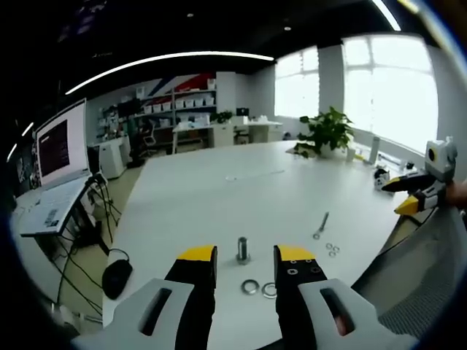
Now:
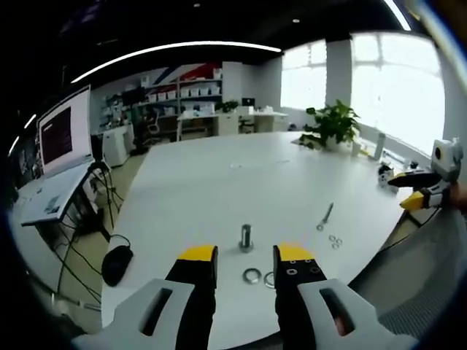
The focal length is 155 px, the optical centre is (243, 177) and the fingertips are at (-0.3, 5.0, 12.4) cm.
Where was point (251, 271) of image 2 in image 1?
[249, 282]
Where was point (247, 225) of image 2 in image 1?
[243, 238]
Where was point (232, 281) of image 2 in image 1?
[231, 292]
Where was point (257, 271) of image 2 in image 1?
[255, 283]
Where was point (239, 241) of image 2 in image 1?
[236, 254]
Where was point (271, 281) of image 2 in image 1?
[269, 291]
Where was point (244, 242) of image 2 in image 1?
[241, 255]
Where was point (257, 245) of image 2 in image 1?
[254, 256]
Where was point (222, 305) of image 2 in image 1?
[221, 314]
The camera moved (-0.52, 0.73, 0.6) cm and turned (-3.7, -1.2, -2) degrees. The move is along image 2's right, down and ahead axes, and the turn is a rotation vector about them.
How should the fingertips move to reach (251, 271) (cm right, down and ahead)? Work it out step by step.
Same point in image 1: (249, 282)
Lens distortion: too large to triangulate
Depth by eye ≈ 26.1 cm
Right of the camera ≈ 1.5 cm
Down from the camera ≈ 18.3 cm
Offset = (right, down, depth) - fingertips = (1.5, 18.3, 26.1) - (-0.3, 5.0, 12.4) = (1.8, 13.3, 13.7) cm
Is that point where the fingertips would close? no
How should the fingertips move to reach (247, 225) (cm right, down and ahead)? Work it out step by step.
Same point in image 1: (243, 238)
Lens distortion: small
With the camera's turn undone = (243, 238) rotated by (3.7, 1.2, 2) degrees = (244, 227)
Disparity in x = 244 - 247 = -3 px, too small to triangulate
Depth by eye ≈ 28.9 cm
Right of the camera ≈ 0.8 cm
Down from the camera ≈ 9.3 cm
Offset = (right, down, depth) - fingertips = (0.8, 9.3, 28.9) - (-0.3, 5.0, 12.4) = (1.1, 4.3, 16.5) cm
Is that point where the fingertips would close? no
